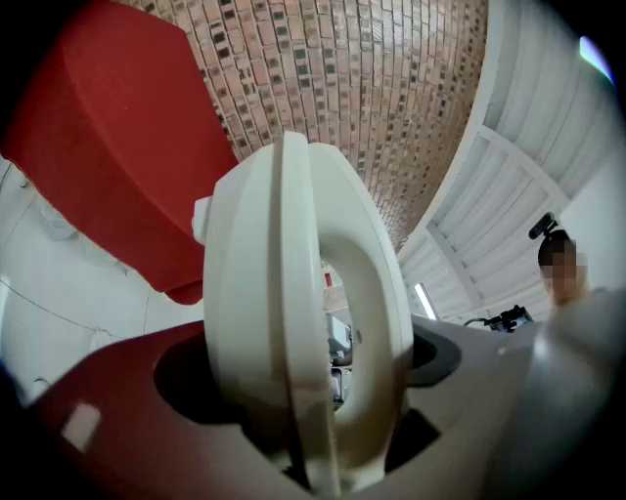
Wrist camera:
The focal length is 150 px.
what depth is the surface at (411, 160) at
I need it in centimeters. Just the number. 100.8
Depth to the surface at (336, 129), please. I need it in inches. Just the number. 27.3
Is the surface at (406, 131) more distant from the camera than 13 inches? Yes.
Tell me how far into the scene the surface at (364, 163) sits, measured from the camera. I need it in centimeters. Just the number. 93.6
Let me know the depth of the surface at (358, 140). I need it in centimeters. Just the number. 77.8
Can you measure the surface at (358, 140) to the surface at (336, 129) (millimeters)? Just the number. 170
